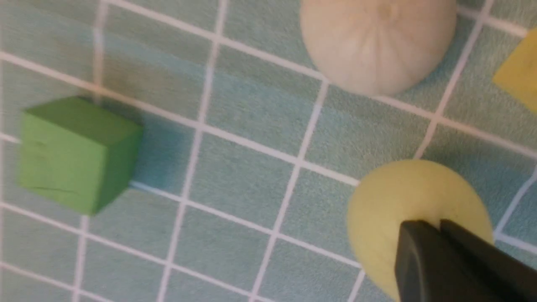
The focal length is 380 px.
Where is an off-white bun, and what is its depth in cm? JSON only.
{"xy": [377, 41], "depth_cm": 12.0}
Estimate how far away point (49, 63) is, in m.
0.171
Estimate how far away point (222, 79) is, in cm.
16.4
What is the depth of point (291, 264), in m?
0.193
